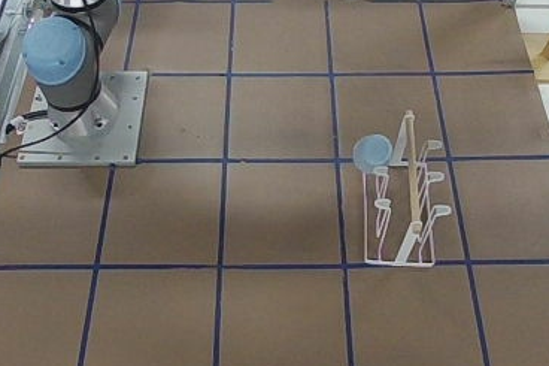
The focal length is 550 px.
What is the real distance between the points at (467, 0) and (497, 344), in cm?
87.5
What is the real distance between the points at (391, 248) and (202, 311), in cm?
38.3
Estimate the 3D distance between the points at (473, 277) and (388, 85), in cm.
48.0
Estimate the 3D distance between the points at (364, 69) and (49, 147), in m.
0.731
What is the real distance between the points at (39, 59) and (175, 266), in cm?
46.1
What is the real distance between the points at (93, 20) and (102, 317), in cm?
57.6
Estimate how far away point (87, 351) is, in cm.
98.1
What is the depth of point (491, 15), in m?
1.389
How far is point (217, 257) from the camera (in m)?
1.069
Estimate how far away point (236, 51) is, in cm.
133.8
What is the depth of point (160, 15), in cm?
139.1
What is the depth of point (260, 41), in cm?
135.1
